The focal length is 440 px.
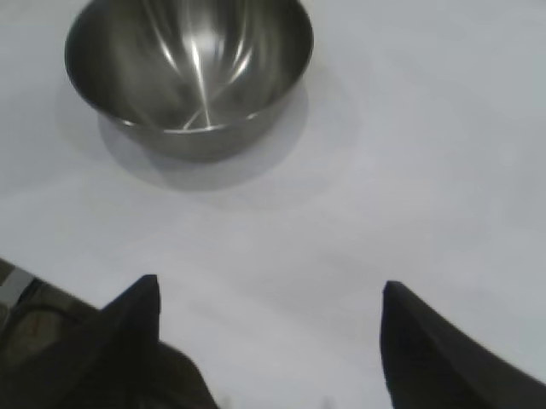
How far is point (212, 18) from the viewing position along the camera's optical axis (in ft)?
1.103

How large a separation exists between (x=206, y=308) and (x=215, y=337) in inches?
0.69

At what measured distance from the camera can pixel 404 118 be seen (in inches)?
12.99

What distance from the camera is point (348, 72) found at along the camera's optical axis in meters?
0.353

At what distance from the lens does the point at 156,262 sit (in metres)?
0.270

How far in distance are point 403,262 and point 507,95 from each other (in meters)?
0.170

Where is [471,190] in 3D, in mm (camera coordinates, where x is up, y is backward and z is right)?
(3, -298, 132)

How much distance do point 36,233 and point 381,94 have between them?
0.862 feet

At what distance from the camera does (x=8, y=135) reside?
31.8 cm

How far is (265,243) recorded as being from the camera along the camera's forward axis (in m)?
0.277

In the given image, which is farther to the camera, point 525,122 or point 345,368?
point 525,122

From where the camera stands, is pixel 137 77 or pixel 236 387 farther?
pixel 137 77

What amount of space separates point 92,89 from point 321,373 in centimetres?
22.0

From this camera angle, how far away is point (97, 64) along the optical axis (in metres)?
0.292

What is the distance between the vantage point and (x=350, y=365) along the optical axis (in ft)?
0.788

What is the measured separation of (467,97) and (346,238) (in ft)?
0.516

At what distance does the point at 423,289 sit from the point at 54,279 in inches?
8.68

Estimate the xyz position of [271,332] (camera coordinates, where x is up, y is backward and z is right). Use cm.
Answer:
(-7.8, -24.9, -0.2)

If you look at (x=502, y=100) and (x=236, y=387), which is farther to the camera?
(x=502, y=100)

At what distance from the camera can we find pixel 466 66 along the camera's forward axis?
0.357 m

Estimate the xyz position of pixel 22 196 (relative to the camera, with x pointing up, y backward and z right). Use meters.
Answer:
(-0.001, -0.292, -0.167)
